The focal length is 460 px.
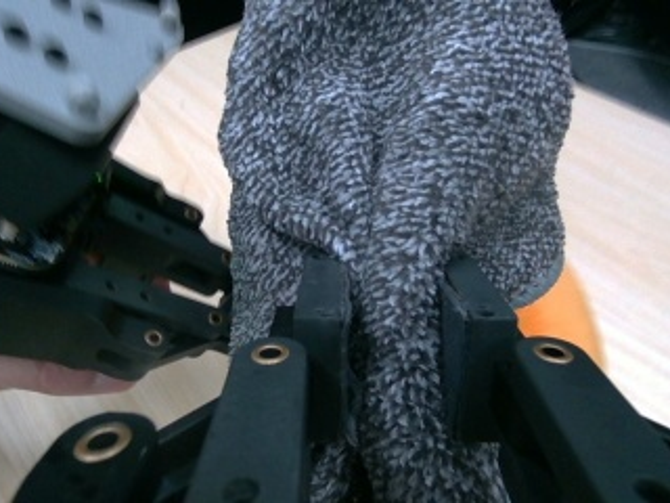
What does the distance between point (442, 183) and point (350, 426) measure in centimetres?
4.9

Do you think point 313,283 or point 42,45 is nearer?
point 313,283

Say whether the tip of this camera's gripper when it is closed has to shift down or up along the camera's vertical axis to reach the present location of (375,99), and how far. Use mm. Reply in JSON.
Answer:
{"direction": "up", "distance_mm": 37}

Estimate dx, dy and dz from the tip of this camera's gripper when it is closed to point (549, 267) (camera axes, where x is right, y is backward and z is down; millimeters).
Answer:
(48, -11, -2)

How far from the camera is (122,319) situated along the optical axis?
0.14 meters

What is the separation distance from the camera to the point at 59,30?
10.5 cm

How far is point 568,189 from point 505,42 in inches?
11.84

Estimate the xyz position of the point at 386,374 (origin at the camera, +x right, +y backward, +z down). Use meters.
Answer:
(0.009, -0.081, 0.022)

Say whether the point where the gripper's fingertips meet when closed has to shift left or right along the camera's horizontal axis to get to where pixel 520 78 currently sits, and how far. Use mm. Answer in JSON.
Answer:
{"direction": "right", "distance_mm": 23}

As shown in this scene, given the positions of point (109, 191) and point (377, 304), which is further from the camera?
point (109, 191)

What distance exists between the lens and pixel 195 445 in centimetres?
6.7

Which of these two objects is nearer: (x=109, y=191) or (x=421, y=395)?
(x=421, y=395)

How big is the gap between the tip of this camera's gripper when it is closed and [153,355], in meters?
0.08

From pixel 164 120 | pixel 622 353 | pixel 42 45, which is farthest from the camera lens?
pixel 164 120

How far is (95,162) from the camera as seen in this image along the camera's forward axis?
0.365 feet

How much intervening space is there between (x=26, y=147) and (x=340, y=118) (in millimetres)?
70

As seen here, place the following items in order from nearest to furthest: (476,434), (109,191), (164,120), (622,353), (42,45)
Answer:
(476,434), (42,45), (109,191), (622,353), (164,120)

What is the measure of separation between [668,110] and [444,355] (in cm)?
184.3

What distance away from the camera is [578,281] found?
28.9 cm

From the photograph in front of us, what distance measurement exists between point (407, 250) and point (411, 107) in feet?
0.09

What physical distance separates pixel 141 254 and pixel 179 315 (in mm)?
30

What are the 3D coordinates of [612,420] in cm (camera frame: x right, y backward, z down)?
(3.4, -5.4, 2.0)

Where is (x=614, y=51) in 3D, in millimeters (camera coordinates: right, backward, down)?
(1077, -1715, -771)

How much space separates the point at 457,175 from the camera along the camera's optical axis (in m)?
0.08

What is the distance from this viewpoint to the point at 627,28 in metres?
1.80

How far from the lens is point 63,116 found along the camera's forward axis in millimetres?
100

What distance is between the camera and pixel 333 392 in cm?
7.5
